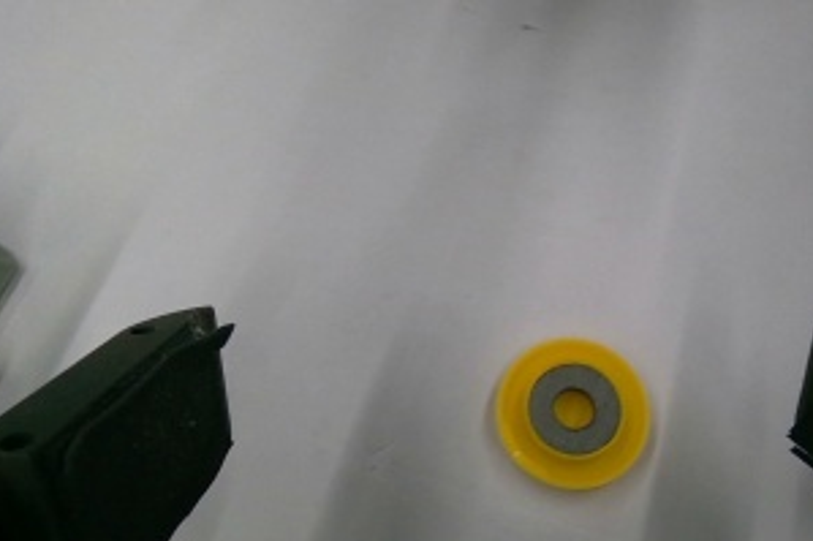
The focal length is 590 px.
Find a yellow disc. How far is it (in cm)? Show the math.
Pixel: (572, 471)
Edges: (496, 414), (648, 414)
Size in the image = 648 − 496 = 152 px
Physical size ≈ 2.9 cm
Depth = focal length × physical size / size in the image = 590 × 2.9 / 152 = 11.3 cm
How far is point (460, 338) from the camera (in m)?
0.128
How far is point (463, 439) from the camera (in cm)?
12.0
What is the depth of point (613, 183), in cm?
13.9
